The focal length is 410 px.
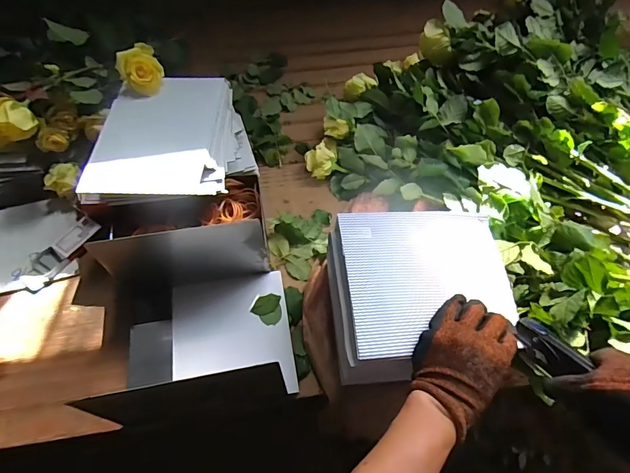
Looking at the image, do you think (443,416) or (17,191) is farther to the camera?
(17,191)

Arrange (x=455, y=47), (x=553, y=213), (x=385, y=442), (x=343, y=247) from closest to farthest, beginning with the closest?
1. (x=385, y=442)
2. (x=343, y=247)
3. (x=553, y=213)
4. (x=455, y=47)

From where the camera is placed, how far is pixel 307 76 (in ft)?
2.79

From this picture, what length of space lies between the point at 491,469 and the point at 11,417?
116.6cm

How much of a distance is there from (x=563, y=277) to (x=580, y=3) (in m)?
0.71

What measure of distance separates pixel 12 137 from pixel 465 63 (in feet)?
2.38

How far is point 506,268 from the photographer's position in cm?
50.4

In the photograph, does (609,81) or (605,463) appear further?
(605,463)

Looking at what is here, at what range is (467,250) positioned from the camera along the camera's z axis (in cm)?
50.6

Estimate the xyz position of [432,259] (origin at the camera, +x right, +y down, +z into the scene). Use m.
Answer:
(0.143, 0.028, 0.483)

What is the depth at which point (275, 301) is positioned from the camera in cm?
57.9

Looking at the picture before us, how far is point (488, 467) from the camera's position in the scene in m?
1.14

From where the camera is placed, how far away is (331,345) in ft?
1.83

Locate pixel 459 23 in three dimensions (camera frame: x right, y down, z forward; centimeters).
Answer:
(25.9, -38.0, 71.6)

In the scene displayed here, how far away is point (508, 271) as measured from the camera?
1.648ft

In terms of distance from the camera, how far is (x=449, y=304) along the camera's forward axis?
437 mm

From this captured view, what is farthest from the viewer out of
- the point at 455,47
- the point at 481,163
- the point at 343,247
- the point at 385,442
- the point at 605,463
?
the point at 605,463

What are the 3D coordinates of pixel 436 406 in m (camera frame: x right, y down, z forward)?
(0.115, 0.159, 0.378)

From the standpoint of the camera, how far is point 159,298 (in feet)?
1.90

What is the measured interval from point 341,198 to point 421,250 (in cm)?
23.3

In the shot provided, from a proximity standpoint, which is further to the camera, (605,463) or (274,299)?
(605,463)

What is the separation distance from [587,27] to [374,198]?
61.3 cm

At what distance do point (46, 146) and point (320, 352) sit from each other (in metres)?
0.52
